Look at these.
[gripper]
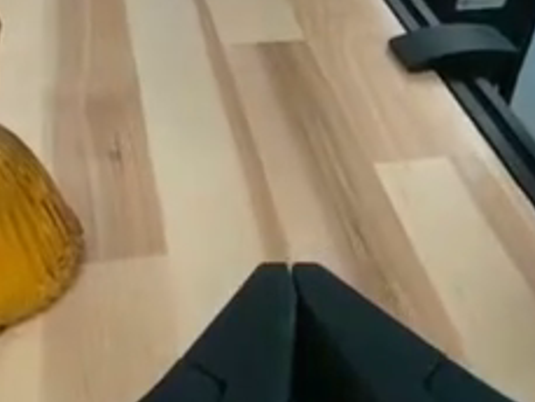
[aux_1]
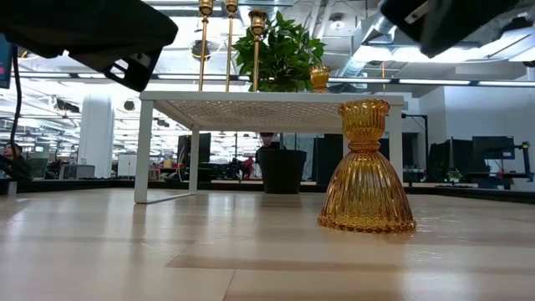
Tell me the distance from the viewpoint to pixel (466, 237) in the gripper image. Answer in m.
0.309 m.

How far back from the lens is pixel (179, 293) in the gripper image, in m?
0.278 m.

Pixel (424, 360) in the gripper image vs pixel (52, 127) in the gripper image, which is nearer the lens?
Pixel (424, 360) in the gripper image.

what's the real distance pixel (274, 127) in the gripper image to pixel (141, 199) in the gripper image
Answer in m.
0.079 m.

